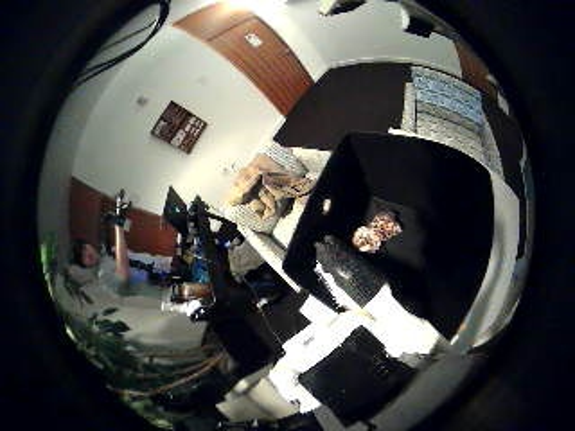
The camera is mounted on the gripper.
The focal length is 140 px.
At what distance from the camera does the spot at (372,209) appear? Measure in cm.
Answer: about 39.4 cm
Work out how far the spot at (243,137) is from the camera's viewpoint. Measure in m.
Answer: about 2.040 m
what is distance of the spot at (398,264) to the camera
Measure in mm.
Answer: about 295 mm
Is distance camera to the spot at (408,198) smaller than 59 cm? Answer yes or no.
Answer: yes
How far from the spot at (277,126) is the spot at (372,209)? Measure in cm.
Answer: about 257.5 cm
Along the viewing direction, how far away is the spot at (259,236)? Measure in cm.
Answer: about 96.3 cm
